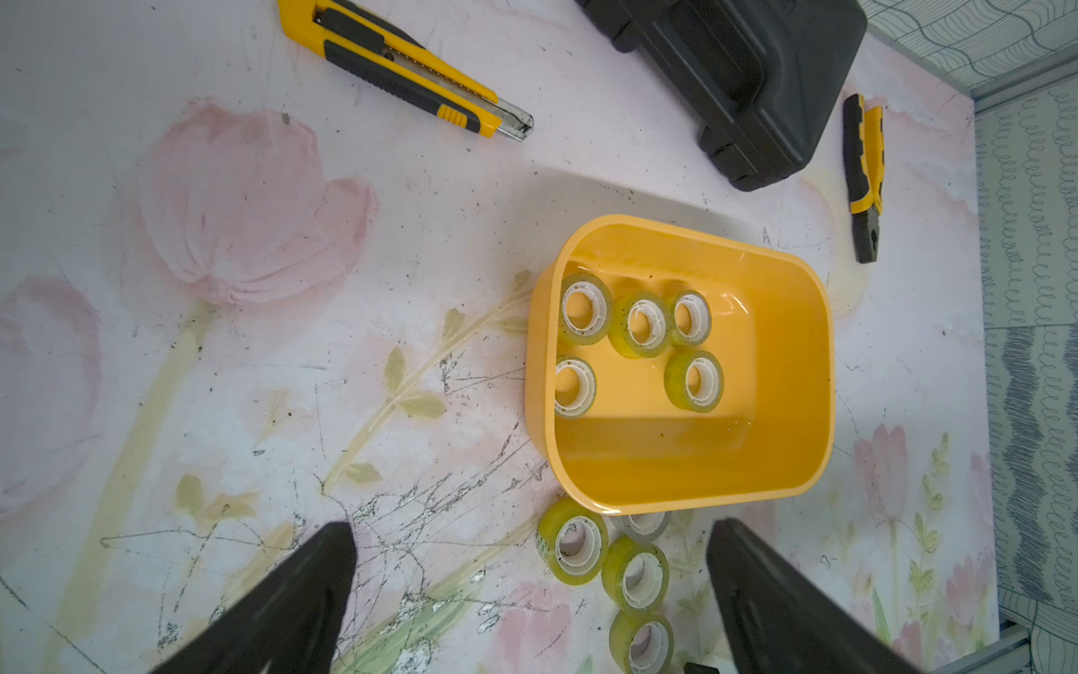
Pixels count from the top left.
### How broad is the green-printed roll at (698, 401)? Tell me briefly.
Around 0.049 metres across.

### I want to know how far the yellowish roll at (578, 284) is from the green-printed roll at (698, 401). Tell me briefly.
0.134 metres

